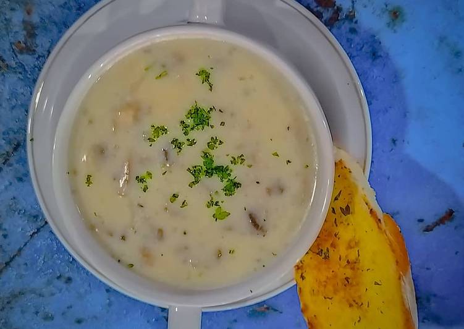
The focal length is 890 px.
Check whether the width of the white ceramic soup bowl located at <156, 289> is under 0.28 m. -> Yes
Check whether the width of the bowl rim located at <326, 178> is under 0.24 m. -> Yes
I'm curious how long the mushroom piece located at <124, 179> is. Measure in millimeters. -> It's about 15 mm long.
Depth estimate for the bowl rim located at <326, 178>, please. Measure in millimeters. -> 361 mm from the camera.
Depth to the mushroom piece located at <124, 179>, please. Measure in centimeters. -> Around 36.4 cm.
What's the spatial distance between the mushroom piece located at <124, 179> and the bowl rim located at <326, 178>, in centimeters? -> It comes to 8.3 cm.
